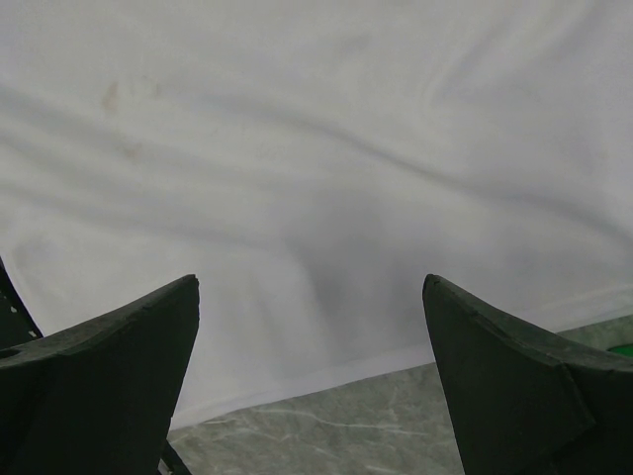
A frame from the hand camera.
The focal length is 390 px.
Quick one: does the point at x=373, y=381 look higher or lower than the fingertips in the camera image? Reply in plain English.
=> In the camera image, the point at x=373, y=381 appears lower than the fingertips.
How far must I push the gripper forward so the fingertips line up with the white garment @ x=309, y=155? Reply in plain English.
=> I'd say 8.8 centimeters.
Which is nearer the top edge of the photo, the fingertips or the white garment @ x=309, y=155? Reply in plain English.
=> The white garment @ x=309, y=155 is closer to the top edge than the fingertips.
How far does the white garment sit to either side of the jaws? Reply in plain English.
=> For the white garment: 0.4 centimeters to the left.
